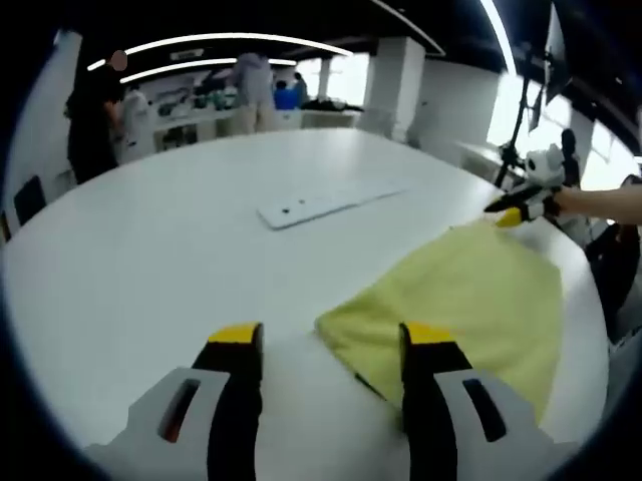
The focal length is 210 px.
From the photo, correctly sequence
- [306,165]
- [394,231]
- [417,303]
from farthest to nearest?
1. [306,165]
2. [394,231]
3. [417,303]

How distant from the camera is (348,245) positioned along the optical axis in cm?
23.2

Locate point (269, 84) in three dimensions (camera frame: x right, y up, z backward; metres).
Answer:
(-0.555, 1.388, -1.547)

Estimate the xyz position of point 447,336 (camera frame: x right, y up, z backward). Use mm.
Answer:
(59, -50, -86)

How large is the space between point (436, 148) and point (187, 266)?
15.376ft

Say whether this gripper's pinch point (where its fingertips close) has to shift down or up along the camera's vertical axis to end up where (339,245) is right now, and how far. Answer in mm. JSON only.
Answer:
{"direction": "up", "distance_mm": 40}

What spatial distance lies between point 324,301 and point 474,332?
137 mm

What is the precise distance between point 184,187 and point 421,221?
40.2cm

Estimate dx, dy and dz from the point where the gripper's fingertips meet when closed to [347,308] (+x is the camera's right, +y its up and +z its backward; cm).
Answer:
(1.6, -0.2, -2.4)

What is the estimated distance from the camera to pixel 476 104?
281.5 centimetres

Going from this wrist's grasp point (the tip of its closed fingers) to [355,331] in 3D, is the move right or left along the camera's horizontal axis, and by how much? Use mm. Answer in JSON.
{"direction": "right", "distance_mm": 21}

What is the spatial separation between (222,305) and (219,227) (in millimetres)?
114

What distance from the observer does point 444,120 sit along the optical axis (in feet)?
11.297

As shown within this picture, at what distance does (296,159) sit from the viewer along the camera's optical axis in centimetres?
46.3

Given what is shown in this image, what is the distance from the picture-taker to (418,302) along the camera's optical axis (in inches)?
6.61

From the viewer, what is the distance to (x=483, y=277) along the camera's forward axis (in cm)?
19.8

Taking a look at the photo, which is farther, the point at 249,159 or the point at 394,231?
the point at 249,159

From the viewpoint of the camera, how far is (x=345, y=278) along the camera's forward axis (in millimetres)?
192

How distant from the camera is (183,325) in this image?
0.126 meters

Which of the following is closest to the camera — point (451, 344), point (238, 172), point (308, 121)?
point (451, 344)

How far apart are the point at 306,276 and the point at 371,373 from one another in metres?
0.102

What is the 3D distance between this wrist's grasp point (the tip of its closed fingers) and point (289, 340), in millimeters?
37

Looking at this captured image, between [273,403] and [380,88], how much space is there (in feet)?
14.697

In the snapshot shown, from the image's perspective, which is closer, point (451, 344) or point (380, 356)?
point (451, 344)

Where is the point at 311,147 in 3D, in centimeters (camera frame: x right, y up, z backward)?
(-5.2, 25.0, -57.1)

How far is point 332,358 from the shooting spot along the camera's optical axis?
0.420 ft

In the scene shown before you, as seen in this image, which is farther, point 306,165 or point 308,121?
point 308,121
